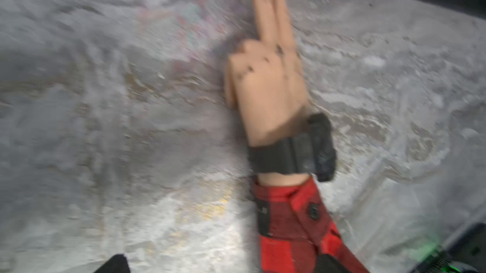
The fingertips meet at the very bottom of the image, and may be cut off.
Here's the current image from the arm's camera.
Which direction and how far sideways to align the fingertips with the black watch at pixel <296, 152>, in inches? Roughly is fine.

Right: 2 in

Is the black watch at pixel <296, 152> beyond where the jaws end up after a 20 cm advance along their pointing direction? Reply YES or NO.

NO

